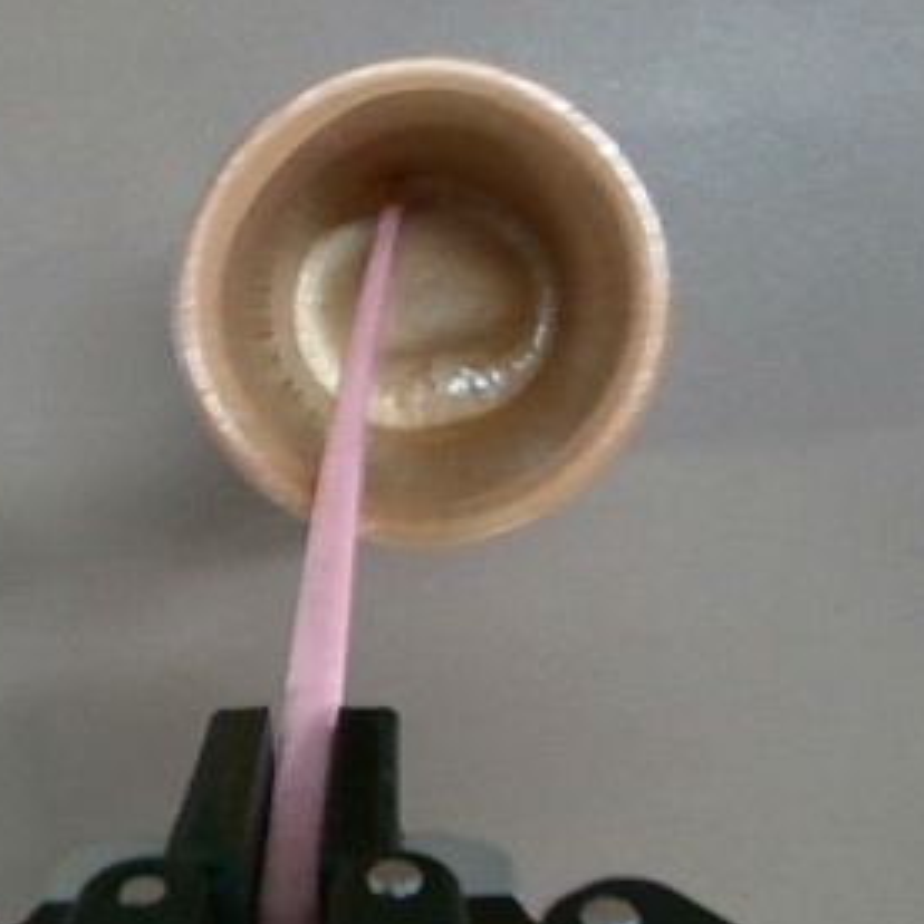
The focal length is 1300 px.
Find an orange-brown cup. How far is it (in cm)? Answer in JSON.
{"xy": [523, 339], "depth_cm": 31.0}
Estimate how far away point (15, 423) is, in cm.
34.1
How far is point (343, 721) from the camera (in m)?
0.15
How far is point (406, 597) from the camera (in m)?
0.34
